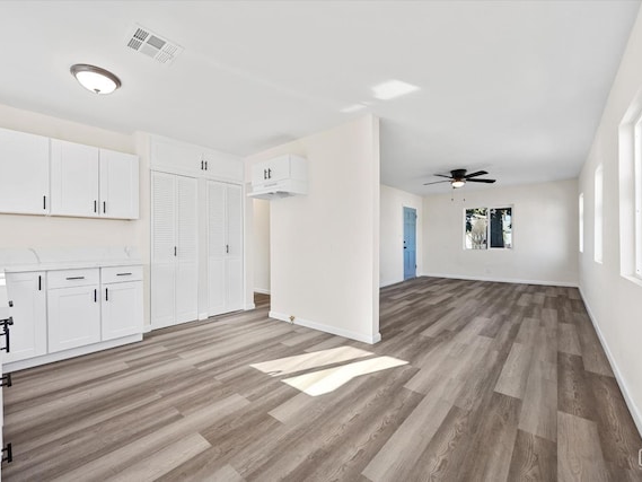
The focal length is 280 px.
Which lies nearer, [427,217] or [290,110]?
[290,110]

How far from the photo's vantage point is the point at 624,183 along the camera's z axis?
231 centimetres

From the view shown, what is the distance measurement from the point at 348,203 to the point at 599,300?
3391 millimetres

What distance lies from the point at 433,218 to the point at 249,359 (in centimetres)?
784

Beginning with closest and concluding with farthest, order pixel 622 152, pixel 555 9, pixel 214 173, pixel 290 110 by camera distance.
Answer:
1. pixel 555 9
2. pixel 622 152
3. pixel 290 110
4. pixel 214 173

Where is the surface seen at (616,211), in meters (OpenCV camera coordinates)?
(2.65, -0.26, 2.51)

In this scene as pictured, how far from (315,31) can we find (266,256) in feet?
17.8

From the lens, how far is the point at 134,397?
2.20m

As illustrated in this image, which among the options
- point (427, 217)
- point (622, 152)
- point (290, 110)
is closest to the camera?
point (622, 152)

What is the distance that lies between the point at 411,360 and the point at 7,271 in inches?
155

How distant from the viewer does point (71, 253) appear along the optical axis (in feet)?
11.2

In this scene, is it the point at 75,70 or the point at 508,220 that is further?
the point at 508,220

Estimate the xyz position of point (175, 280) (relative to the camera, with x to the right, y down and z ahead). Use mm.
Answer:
(-2141, 582, 4134)

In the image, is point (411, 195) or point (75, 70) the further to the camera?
point (411, 195)

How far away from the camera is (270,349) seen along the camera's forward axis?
315cm

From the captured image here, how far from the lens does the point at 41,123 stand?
10.9 feet

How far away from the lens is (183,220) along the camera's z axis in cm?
423

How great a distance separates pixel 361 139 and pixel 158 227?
303 cm

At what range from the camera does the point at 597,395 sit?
217 centimetres

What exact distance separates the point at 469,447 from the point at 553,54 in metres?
2.95

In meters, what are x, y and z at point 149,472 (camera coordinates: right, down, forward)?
(-0.90, 1.22, 1.48)

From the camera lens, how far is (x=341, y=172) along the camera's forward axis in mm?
3638

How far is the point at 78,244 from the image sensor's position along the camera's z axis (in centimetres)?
352
